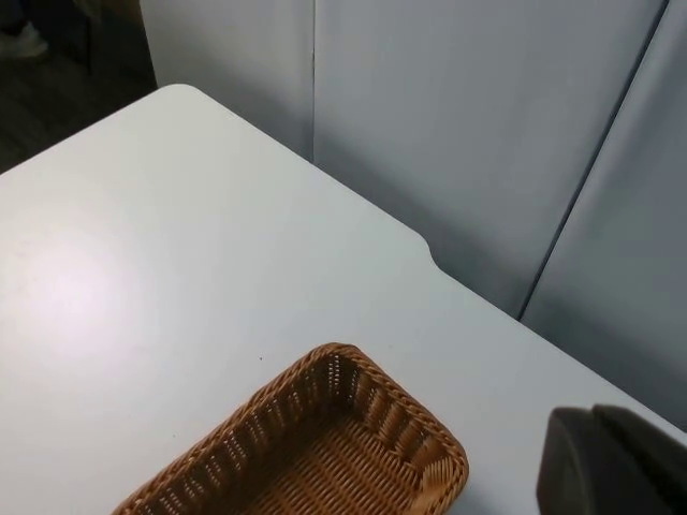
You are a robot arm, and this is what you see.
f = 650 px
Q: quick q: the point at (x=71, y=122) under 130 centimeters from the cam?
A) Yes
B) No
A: B)
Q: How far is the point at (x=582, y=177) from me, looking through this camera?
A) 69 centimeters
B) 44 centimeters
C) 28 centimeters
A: A)
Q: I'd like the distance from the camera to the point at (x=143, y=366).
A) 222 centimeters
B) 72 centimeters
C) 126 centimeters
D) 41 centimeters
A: B)
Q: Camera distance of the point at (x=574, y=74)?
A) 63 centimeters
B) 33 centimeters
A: A)
